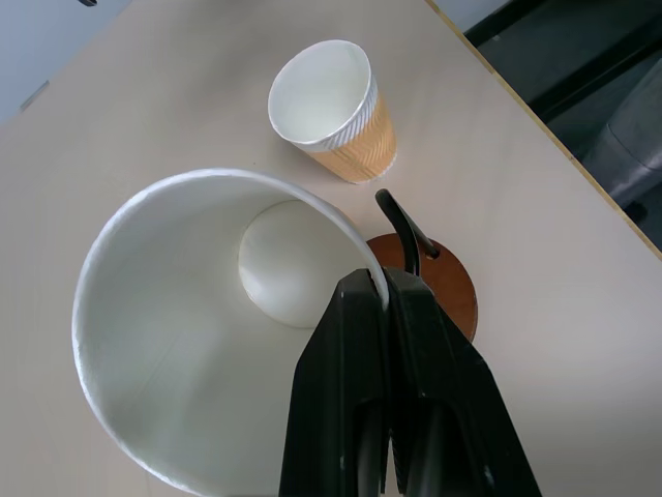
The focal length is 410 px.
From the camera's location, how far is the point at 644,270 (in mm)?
232

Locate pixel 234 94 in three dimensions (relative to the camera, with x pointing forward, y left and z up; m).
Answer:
(0.393, 0.095, 0.153)

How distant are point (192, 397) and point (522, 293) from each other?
214mm

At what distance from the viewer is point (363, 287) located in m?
0.080

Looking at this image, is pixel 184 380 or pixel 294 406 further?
pixel 184 380

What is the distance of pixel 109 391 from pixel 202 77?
0.404 meters

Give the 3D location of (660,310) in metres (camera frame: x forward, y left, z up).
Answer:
(0.224, -0.183, -0.033)

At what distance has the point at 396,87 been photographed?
0.328 m

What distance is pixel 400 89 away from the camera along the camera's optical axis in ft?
1.070

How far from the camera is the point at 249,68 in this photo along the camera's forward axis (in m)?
0.394

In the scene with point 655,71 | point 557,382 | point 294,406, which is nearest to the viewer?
point 294,406

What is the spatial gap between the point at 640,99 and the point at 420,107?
0.247 metres

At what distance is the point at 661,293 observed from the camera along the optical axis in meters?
0.225

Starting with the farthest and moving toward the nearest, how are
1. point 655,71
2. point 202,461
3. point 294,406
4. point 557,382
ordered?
1. point 655,71
2. point 557,382
3. point 202,461
4. point 294,406

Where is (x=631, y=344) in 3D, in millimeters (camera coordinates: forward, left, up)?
(225, -168, -52)

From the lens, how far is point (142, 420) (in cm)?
9.0

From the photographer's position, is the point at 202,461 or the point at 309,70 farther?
the point at 309,70

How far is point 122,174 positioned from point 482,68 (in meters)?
0.370

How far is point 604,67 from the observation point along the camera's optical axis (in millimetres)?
892

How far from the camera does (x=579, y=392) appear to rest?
230mm

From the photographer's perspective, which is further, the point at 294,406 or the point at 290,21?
the point at 290,21

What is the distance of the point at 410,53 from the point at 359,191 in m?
0.125

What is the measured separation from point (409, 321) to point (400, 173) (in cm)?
25.0
